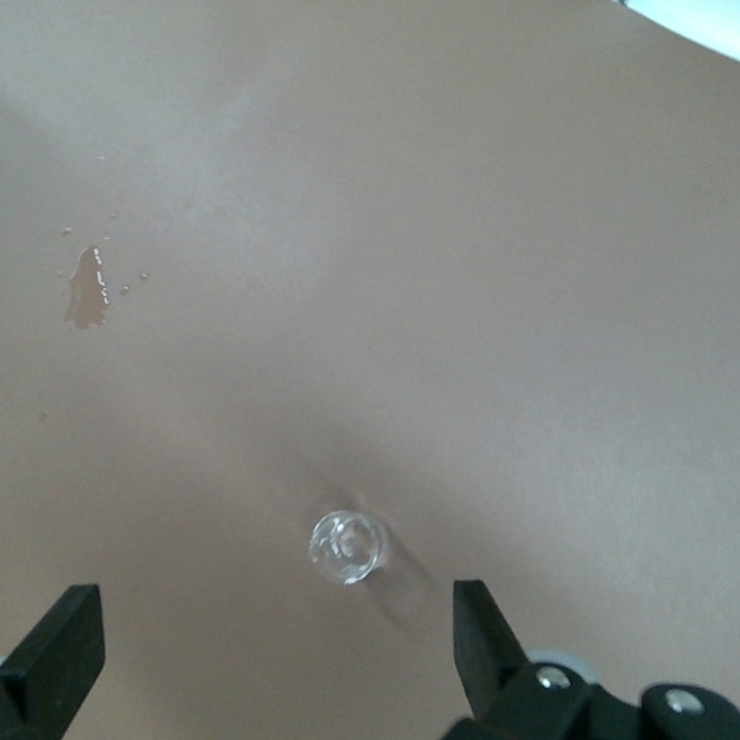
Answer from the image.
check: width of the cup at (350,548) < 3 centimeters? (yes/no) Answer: No.
